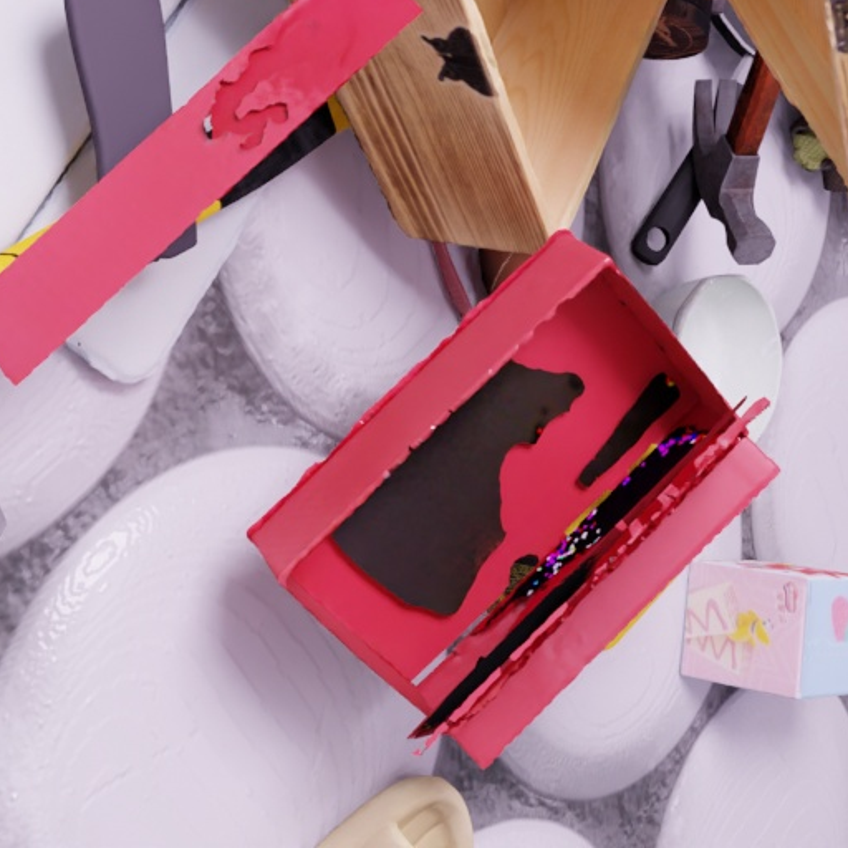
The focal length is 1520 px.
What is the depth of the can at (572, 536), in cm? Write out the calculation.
Opposite edges: (659, 444), (484, 625)
Real size ≈ 14.0 cm
Apparent size = √((659 − 484)² + (625 − 444)²) = 252 px
Depth = focal length × real size ÷ apparent size = 1520 × 14.0 ÷ 252 = 84.4 cm
